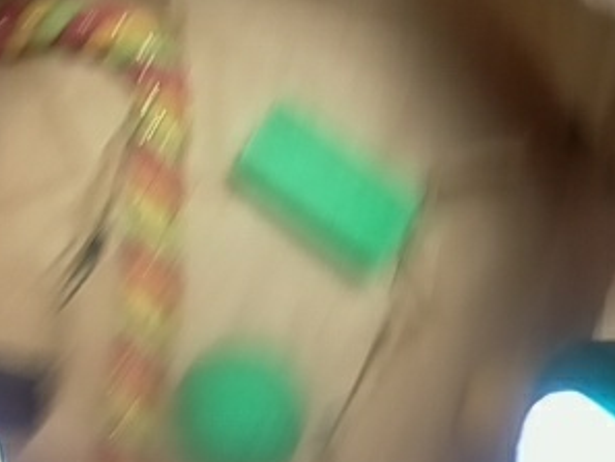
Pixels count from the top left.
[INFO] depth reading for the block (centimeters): 23.5
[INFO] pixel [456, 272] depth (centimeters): 24.5
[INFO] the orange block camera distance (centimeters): Not visible.
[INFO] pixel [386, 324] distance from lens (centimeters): 24.0
